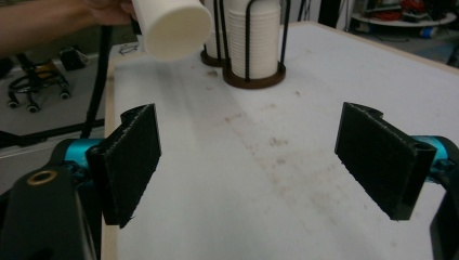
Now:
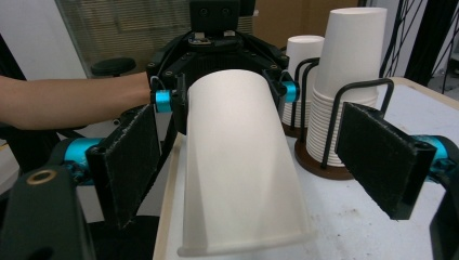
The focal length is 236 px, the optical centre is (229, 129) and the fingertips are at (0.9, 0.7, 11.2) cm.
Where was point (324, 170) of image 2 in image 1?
[247, 83]
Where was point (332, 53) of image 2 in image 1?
out of view
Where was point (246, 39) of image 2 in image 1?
out of view
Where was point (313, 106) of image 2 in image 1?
[230, 26]
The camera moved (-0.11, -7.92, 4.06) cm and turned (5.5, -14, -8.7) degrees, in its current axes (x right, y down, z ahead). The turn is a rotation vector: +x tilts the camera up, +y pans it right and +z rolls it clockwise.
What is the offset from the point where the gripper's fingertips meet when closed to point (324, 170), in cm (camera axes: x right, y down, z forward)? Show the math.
Match in image 1: (247, 83)
Lens distortion: small
Corrected for the turn = (247, 83) rotated by (-5.5, 14, 8.7) degrees = (312, 112)
Shift in y = 112 − 170 = -58 px
Pixels from centre = 112 − 129 = -17 px
Depth = (focal length × move down − pixels from centre × move ahead) ÷ shift = (236 × (-7.92) − (-17) × 4.06) ÷ (-58) = (-1869.12 − (-69.02)) ÷ (-58) = -1800.1 ÷ (-58) = 31.0 cm
Right of the camera = (x − centre x) × depth ÷ focal length = (324 − 229) × 31.0 ÷ 236 = 12.5 cm
Down from the camera = (y − centre y) × depth ÷ focal length = (170 − 129) × 31.0 ÷ 236 = 5.4 cm
Offset = (right, down, depth) − fingertips = (12.5, 5.4, 31.0) − (0.9, 0.7, 11.2) = (11.6, 4.7, 19.8) cm
Would the fingertips close on that exact spot? no
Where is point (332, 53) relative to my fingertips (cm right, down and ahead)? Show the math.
Match in image 1: out of view, so can't triangulate
Estimated depth ≈ 25.3 cm
Right of the camera ≈ 11.2 cm
Down from the camera ≈ -8.2 cm
Offset = (right, down, depth) − fingertips = (11.2, -8.2, 25.3) − (0.9, 0.7, 11.2) = (10.3, -8.9, 14.1) cm
Would the fingertips close on that exact spot? no
